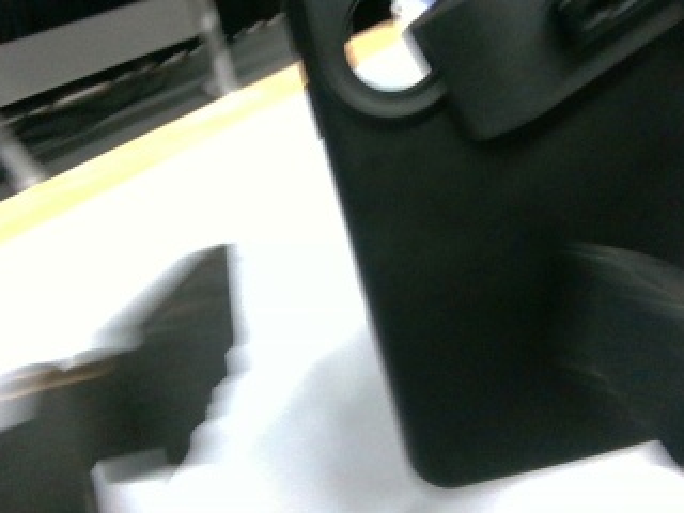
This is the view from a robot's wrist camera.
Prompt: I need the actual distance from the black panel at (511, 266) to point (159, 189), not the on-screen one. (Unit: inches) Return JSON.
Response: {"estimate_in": 13.4}

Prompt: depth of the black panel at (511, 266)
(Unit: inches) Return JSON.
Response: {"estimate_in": 3.4}

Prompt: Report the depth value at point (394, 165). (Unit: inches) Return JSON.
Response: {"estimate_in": 3.3}

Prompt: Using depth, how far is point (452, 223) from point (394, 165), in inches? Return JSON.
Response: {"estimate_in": 0.6}

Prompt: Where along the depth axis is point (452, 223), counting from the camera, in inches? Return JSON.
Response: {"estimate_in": 3.3}

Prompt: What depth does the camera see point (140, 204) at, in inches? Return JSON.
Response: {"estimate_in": 14.1}

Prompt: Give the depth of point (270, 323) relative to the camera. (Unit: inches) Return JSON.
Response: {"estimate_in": 10.5}

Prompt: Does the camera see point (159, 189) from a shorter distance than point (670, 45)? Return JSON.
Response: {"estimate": false}

